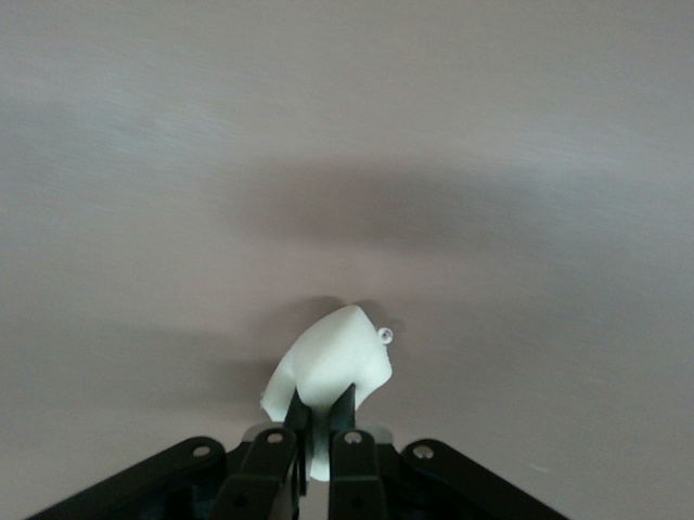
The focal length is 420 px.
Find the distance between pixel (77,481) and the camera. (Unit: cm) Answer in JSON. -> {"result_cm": 18.1}
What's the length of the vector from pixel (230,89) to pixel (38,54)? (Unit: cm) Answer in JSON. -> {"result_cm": 6.5}
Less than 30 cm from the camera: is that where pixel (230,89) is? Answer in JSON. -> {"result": true}
